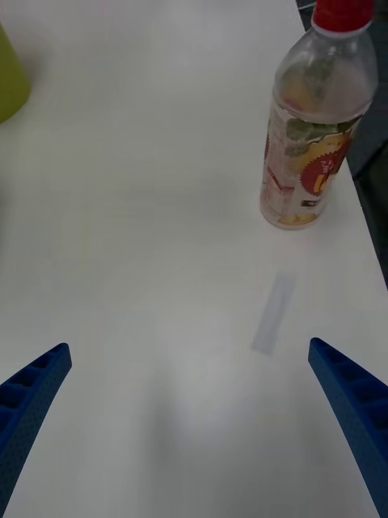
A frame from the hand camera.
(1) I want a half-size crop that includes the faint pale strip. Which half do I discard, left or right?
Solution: Left.
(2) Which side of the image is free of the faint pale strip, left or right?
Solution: Left.
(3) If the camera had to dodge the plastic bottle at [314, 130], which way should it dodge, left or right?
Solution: Left.
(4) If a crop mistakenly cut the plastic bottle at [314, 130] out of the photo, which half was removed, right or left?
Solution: Right.
